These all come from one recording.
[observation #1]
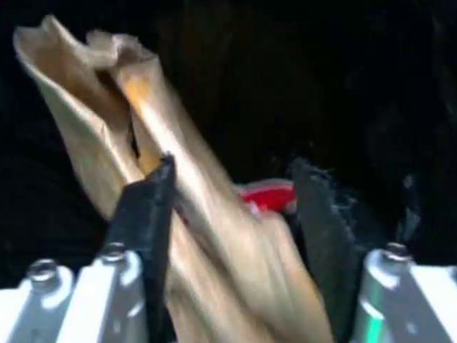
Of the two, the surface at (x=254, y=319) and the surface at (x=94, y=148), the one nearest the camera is the surface at (x=94, y=148).
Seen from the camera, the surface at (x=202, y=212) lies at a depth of sixteen centimetres.
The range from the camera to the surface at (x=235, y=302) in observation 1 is seventeen centimetres.
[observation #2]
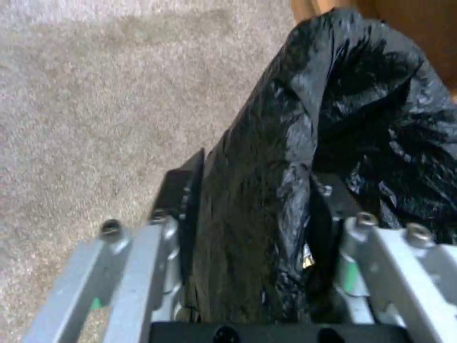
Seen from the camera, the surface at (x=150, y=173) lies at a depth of thirty-four centimetres.
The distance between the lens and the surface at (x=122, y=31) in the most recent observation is thirty-six centimetres.
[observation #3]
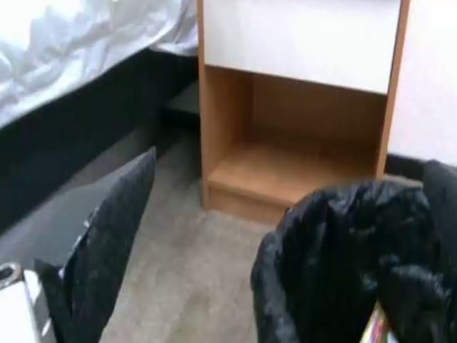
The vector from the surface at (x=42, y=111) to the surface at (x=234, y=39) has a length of thirty-six centimetres.
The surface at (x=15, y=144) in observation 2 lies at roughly twenty-seven centimetres from the camera.
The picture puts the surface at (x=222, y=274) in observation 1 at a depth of seventeen centimetres.
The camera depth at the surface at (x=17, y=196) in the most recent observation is fifty-one centimetres.
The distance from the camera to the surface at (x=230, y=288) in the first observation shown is seventeen centimetres.
